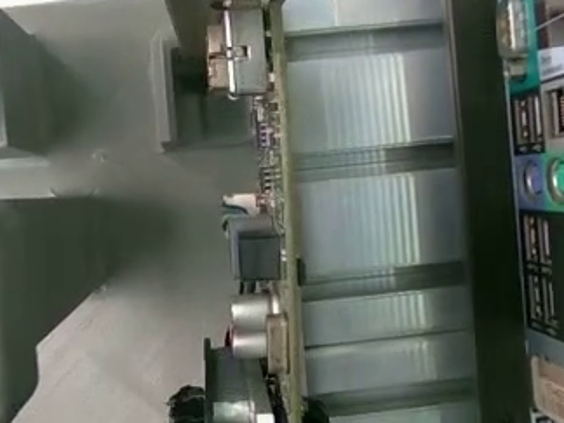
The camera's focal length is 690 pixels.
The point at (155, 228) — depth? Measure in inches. About 8.5 inches.
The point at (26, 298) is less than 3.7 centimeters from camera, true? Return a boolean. false
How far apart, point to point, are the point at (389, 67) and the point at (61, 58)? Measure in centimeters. roughly 10.6 centimeters
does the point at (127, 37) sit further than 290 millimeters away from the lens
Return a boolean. false
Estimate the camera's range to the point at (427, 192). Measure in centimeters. Around 23.2 centimeters.
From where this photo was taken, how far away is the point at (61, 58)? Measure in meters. It's about 0.211 meters away.
